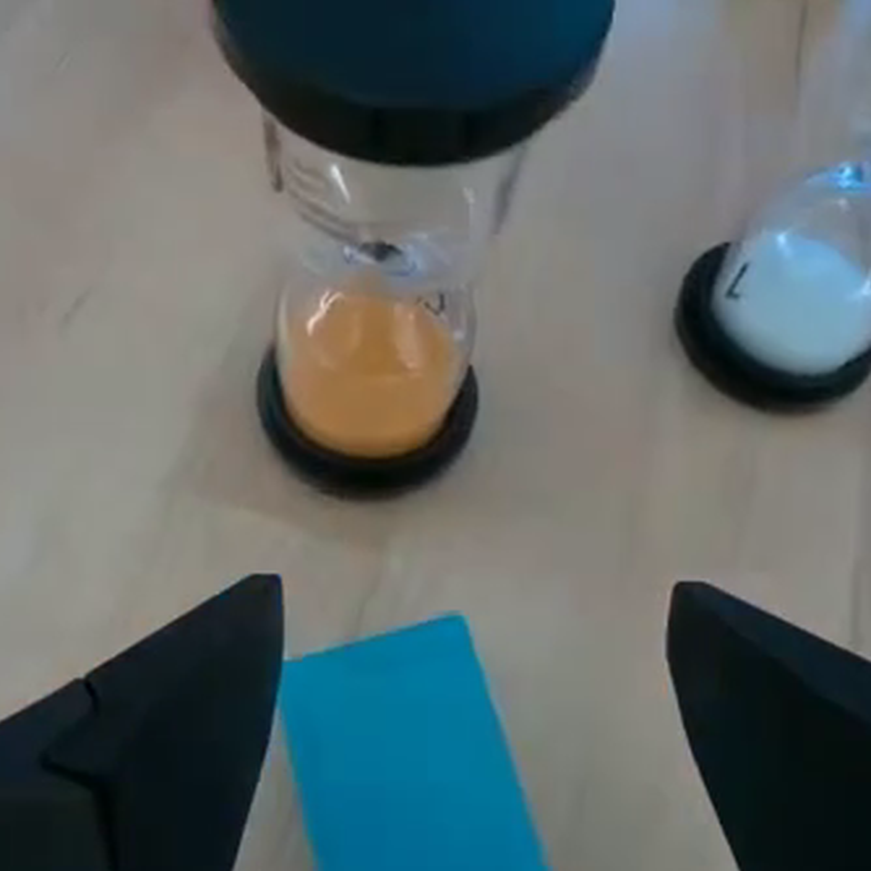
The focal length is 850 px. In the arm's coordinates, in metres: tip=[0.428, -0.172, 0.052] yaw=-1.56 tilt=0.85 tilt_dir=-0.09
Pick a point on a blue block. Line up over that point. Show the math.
Blue block: at (413, 796)
Going straight down, the gripper lands at: (430, 686)
Error right in the image ≈ -0.002 m
Error up in the image ≈ -0.017 m
Image right, in the arm's axes = (cos(yaw), sin(yaw)) = (cos(-1.56), sin(-1.56)) = (0.011, -1.000)
Image up, in the arm's axes = (-sin(yaw), cos(yaw)) = (1.000, 0.011)
Move = error right × image right + error up × image up = -0.002 × (0.011, -1.000) + (-0.017) × (1.000, 0.011) = (-0.017, 0.002) m
New position = tip + move = (0.428, -0.172) + (-0.017, 0.002) = (0.411, -0.170) m
Distance to move = √((-0.017)² + 0.002²) = 0.017 m
Lined up before moving (within 0.02 m)? 0.017 < 0.02, so yes
